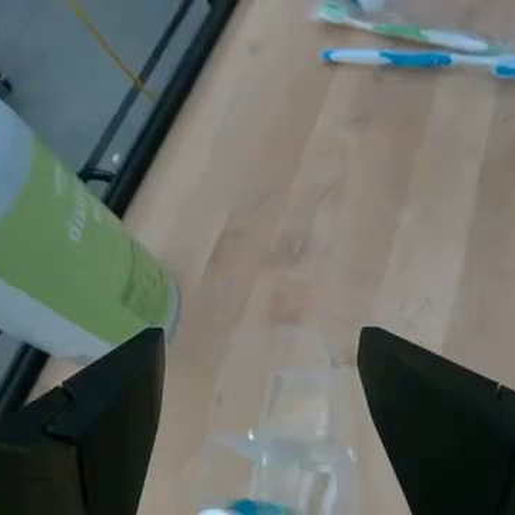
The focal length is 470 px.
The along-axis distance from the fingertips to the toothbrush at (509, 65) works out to 294 millimeters.
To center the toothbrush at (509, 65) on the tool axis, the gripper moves 218 millimeters right and 78 millimeters up.
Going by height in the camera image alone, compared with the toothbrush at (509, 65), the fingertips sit lower.
